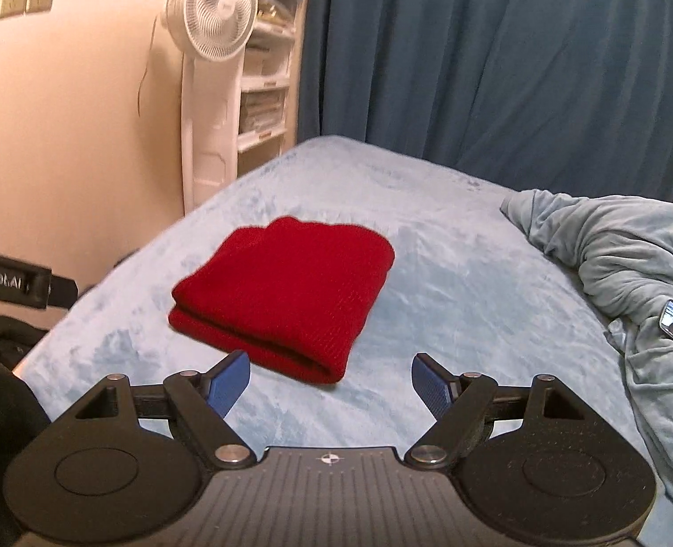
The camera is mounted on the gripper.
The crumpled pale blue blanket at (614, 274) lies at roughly 58.7 centimeters from the camera.
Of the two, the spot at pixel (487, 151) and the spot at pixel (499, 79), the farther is the spot at pixel (487, 151).
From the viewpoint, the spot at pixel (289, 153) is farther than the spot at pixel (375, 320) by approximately 64.4 centimeters.
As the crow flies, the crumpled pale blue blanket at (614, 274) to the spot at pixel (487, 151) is 89.6 centimeters.
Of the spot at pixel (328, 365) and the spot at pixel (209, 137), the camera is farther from the spot at pixel (209, 137).
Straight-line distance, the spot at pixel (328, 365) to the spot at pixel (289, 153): 97.7 centimeters.
